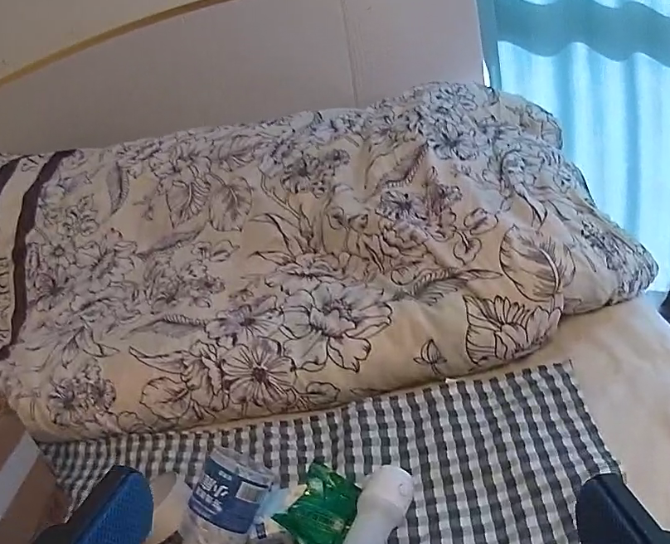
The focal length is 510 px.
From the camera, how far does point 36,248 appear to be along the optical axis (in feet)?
2.761

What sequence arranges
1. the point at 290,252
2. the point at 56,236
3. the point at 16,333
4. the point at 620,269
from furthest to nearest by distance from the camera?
the point at 56,236 → the point at 16,333 → the point at 290,252 → the point at 620,269

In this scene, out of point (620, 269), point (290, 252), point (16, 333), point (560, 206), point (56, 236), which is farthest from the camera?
point (56, 236)

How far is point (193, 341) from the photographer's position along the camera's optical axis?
1.990 feet

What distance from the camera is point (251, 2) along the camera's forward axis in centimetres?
114.8

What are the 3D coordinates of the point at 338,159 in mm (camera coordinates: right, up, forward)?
(5, 171, 769)

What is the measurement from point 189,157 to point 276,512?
0.654m

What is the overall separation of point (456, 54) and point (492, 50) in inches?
4.51

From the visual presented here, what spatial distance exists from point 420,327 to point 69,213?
2.279 feet

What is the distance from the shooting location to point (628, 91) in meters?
1.230

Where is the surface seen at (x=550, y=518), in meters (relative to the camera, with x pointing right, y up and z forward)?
(0.177, -0.201, 0.359)

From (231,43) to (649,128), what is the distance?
1.191m

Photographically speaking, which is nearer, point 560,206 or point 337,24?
point 560,206

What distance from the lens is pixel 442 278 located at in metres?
0.577

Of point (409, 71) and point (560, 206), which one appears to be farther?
point (409, 71)

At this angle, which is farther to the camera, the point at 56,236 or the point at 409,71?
the point at 409,71

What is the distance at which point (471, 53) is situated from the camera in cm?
117.8

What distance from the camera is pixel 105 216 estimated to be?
2.839 ft

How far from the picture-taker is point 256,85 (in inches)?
48.36

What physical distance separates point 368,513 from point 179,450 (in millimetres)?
267

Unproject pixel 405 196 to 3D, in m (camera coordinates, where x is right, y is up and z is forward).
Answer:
(0.092, 0.102, 0.673)

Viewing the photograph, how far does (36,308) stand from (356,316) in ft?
1.978

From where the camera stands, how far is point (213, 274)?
72.5 centimetres
